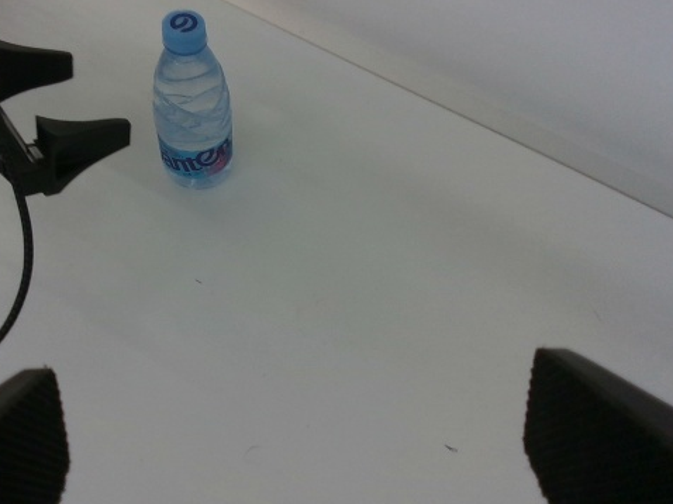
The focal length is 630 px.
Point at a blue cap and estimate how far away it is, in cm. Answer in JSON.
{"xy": [182, 23], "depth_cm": 47.1}
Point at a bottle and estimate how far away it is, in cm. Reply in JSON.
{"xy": [192, 100], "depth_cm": 50.8}
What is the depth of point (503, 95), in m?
0.68
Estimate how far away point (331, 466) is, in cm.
47.3
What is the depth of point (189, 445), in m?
0.47
